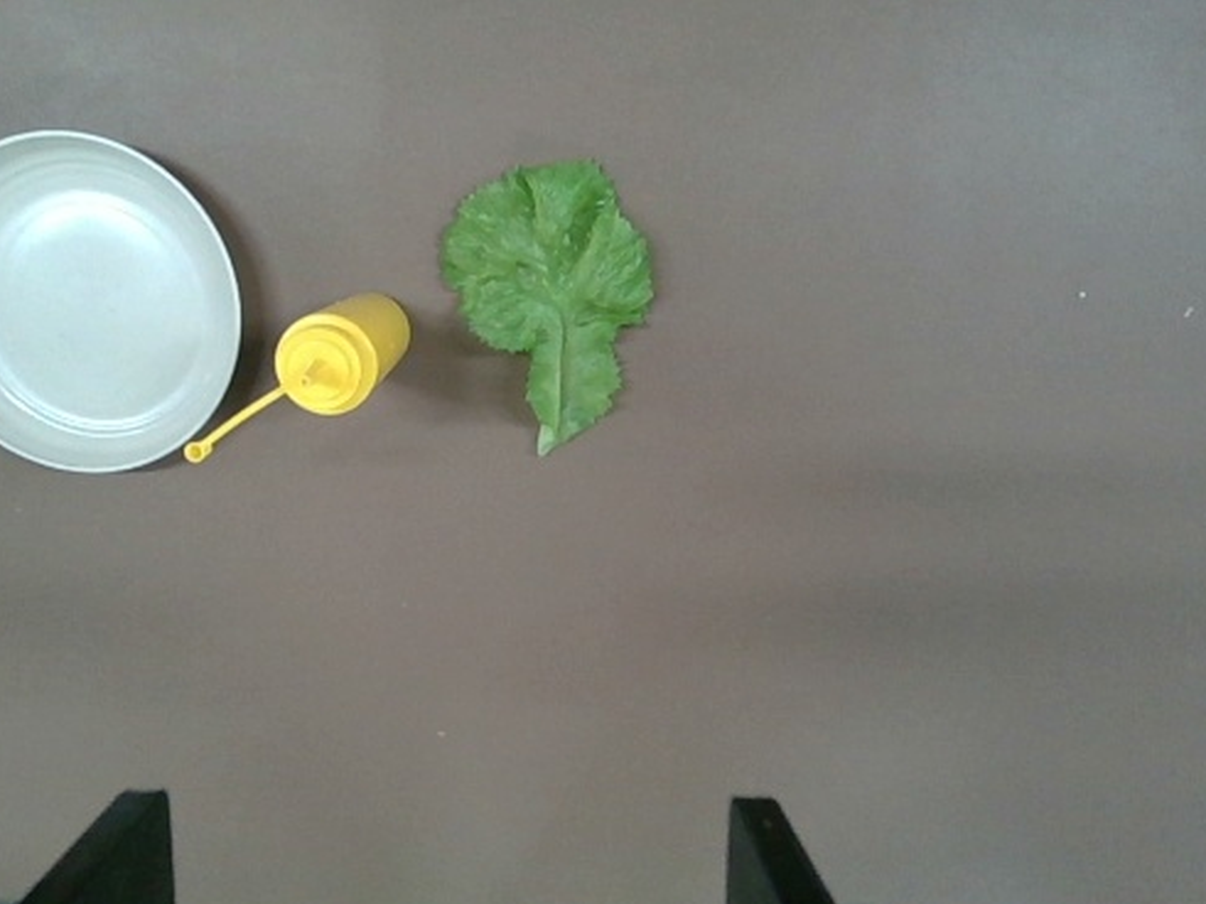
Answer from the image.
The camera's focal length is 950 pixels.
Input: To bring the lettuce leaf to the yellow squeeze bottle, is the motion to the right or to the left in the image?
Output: Left
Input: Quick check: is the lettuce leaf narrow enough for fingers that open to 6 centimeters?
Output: No
